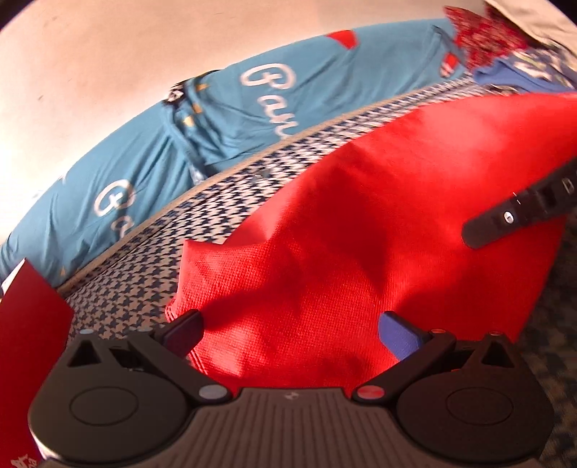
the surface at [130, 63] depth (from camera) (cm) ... 33.6
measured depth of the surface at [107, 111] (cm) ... 36.5
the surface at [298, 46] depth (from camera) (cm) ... 37.3
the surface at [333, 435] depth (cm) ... 4.5
